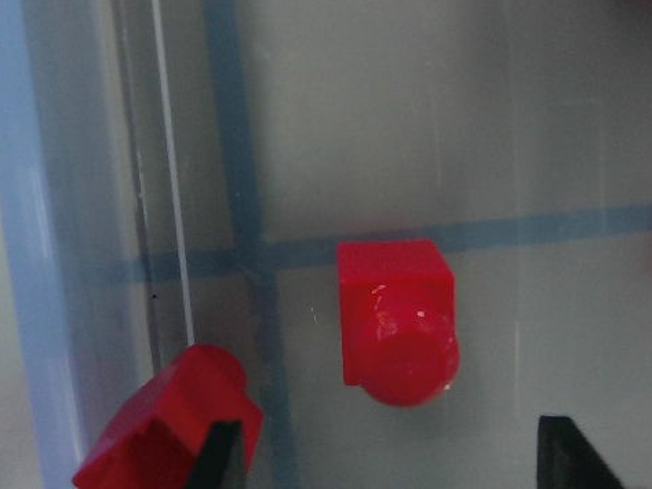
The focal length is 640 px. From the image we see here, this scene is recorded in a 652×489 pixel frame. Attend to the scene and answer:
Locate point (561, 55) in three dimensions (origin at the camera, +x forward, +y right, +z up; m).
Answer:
(0.194, 0.073, 0.059)

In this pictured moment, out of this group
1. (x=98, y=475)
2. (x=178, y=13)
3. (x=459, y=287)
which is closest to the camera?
(x=98, y=475)

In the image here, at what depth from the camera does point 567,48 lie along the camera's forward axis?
0.194m

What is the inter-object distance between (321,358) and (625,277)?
10.5cm

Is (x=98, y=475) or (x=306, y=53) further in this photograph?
(x=306, y=53)

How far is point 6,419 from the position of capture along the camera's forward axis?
8.57 inches

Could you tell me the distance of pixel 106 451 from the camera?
0.159 meters

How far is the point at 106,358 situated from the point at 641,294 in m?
0.178

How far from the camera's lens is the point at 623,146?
0.201 meters

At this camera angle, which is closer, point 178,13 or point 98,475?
point 98,475

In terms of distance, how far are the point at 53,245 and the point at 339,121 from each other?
0.315 feet

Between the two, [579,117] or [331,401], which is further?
[331,401]

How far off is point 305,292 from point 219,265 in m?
0.029

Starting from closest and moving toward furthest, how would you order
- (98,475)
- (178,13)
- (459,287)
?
(98,475), (178,13), (459,287)

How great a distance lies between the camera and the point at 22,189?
0.193 metres

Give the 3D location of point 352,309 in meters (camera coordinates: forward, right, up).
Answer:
(0.165, 0.007, -0.017)

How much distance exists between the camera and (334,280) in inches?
8.34

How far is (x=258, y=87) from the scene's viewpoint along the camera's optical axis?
0.644 feet

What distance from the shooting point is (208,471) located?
0.424 feet

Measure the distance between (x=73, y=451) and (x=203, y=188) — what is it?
0.308 ft

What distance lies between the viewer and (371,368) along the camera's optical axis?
15.6 centimetres

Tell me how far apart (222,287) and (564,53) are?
5.18 inches

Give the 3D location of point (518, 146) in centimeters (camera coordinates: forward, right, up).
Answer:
(20.1, 6.1, 3.1)
